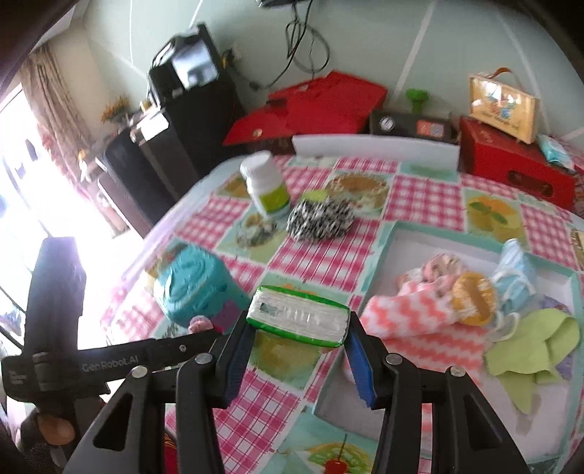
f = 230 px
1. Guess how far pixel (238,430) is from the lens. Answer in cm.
16.5 cm
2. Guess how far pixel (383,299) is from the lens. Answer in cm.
15.5 cm
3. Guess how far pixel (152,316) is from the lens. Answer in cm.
29.8 cm
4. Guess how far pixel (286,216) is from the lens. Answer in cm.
36.3 cm
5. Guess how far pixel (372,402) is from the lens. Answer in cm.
6.4 cm
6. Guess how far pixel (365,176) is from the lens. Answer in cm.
37.1 cm
